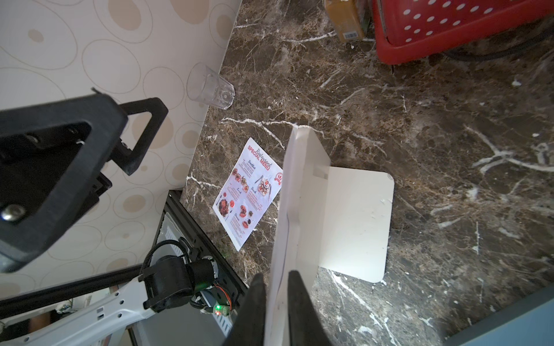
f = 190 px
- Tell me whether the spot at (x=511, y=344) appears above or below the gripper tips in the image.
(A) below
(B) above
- A
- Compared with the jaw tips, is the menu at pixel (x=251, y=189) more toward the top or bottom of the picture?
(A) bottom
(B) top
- B
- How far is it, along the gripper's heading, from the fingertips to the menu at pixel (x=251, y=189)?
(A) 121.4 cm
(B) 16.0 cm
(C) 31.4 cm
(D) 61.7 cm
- C
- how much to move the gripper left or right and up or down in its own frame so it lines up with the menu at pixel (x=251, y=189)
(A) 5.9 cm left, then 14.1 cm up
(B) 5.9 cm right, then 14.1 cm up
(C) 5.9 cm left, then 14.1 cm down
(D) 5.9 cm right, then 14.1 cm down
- C
